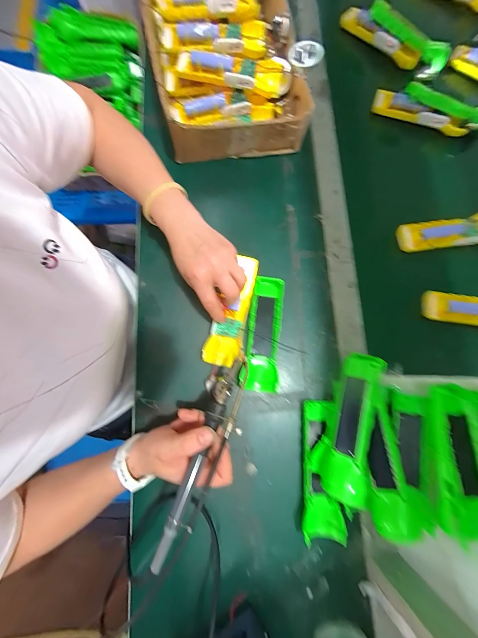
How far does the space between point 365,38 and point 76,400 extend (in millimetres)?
779

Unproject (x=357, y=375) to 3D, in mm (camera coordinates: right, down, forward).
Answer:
(149, 71, 319)

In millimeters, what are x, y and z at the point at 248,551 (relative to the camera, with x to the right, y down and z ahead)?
(12, 297, 324)

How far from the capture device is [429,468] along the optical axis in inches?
12.02

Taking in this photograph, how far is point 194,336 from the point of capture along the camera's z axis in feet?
1.227

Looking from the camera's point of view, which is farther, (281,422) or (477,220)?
(477,220)

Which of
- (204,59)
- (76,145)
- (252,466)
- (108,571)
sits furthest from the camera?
(108,571)

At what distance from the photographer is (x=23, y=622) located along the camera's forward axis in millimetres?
493

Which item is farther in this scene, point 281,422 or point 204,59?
point 204,59

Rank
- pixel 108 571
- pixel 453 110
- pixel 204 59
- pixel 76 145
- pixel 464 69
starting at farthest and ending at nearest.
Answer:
1. pixel 108 571
2. pixel 464 69
3. pixel 453 110
4. pixel 204 59
5. pixel 76 145

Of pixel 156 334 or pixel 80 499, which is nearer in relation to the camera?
pixel 80 499

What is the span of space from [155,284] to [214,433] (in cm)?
23.2

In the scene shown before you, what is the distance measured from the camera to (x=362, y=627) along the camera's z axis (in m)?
0.308

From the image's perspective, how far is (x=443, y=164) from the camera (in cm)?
51.0

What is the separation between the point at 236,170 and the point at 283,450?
44.8cm

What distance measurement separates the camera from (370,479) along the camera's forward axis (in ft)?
1.047

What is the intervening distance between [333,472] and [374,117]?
621mm

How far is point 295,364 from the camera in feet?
1.210

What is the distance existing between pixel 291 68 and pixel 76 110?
0.328 meters

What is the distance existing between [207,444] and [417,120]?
63.5 centimetres

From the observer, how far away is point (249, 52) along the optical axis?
0.418 m

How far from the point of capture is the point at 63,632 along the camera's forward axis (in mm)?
462

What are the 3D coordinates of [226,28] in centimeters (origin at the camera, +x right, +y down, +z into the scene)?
(-2.0, -47.5, 41.6)
